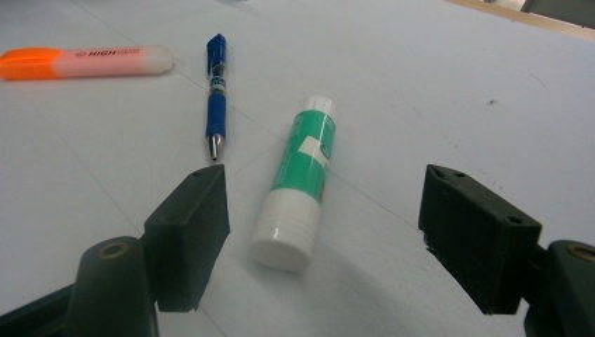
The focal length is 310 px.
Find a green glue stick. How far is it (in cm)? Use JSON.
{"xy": [284, 238], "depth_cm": 11.6}
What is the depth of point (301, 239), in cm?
11.8
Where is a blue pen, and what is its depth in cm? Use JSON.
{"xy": [218, 45], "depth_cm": 24.3}
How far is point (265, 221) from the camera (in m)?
0.122
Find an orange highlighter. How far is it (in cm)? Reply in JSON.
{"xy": [38, 62], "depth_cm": 21.6}
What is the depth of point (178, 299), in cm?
7.1
